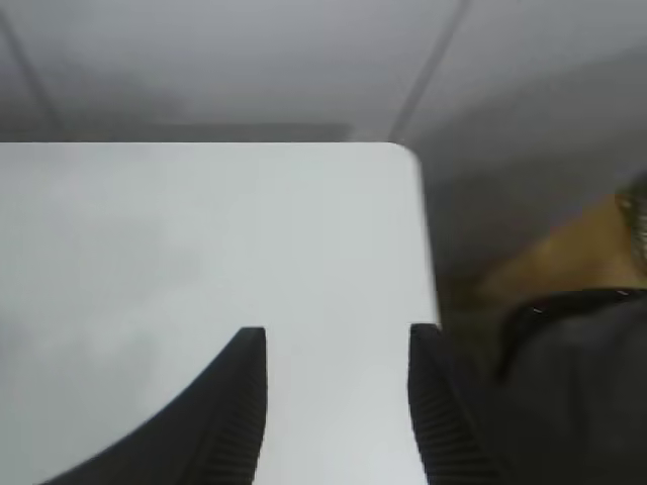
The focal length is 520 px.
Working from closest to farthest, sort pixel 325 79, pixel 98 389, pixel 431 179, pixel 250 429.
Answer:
pixel 250 429 → pixel 98 389 → pixel 325 79 → pixel 431 179

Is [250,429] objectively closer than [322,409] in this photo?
Yes

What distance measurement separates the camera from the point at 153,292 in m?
0.389

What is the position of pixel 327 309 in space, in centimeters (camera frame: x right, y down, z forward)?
(0.0, 6.2, 40.8)

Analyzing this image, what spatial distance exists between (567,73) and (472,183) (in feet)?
0.693

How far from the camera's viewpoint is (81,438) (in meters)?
0.336

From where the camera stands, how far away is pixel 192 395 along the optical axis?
3.44 inches

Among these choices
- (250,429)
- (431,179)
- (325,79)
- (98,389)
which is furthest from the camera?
(431,179)

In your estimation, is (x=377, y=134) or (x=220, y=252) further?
(x=377, y=134)

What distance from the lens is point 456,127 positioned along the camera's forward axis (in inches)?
23.25

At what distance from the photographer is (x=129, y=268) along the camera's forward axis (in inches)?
15.52

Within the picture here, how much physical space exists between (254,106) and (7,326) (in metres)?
0.296

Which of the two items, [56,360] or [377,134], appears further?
[377,134]

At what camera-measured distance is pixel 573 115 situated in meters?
0.585

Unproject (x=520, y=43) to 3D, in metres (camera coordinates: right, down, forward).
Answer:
(0.177, -0.172, 0.479)

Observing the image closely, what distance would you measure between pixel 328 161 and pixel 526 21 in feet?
0.690

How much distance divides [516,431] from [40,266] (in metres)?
0.386

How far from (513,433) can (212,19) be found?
1.396 ft

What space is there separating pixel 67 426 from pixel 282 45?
13.39 inches

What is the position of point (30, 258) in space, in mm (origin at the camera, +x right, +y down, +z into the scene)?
(-217, 20, 383)

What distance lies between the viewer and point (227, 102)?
1.715ft

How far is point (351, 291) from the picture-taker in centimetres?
42.0

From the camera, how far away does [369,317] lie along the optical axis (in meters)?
0.412
